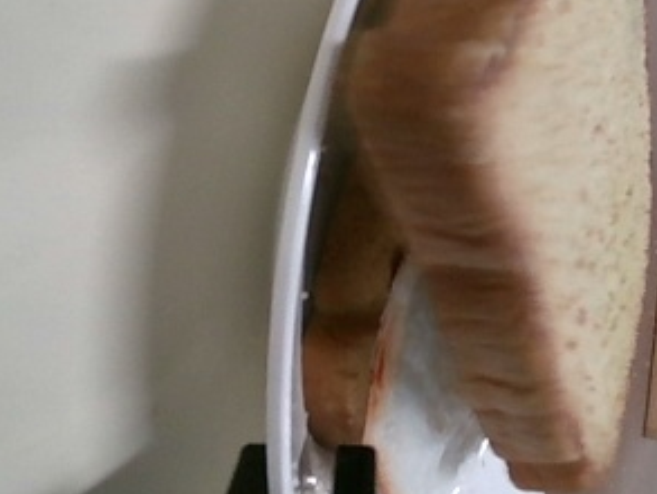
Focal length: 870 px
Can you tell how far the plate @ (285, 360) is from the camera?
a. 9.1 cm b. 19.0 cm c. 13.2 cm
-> c
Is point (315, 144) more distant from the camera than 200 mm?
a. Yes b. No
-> b
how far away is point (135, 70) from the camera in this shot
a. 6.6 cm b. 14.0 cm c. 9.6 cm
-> b
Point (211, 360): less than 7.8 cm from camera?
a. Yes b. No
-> b
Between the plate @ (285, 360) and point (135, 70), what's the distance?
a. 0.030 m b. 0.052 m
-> b
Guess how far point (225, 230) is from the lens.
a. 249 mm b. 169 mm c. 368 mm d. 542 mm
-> b
